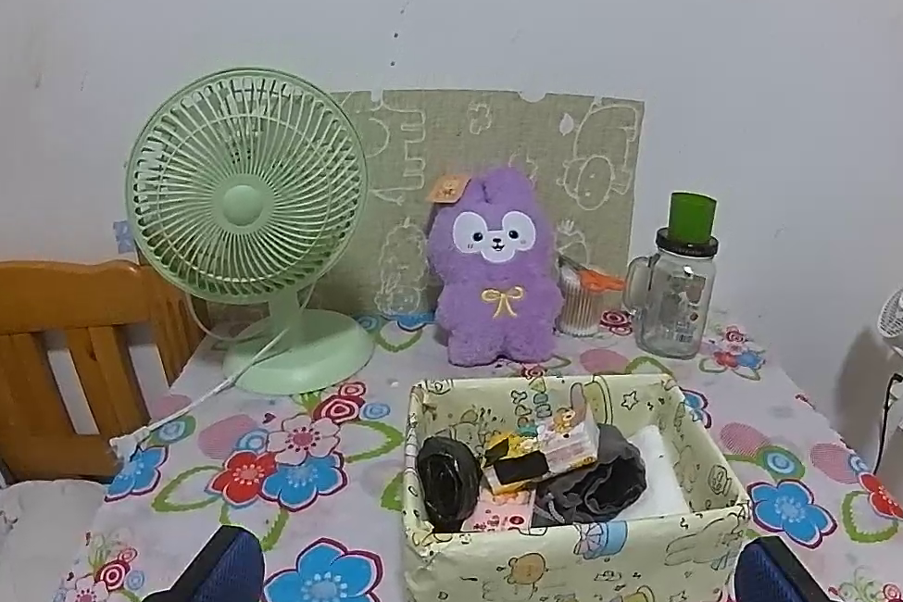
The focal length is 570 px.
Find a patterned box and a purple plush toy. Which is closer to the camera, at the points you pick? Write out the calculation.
Patterned box: pixel (573, 579), depth ~ 29.4 cm
Purple plush toy: pixel (496, 273), depth ~ 59.6 cm
Depths: 29.4 < 59.6
Closer: patterned box
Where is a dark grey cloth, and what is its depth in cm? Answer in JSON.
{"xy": [606, 482], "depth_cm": 37.1}
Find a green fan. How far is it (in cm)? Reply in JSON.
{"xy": [249, 213], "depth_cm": 42.0}
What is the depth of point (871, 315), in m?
0.821
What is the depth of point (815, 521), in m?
0.411
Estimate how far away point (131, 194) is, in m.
0.398
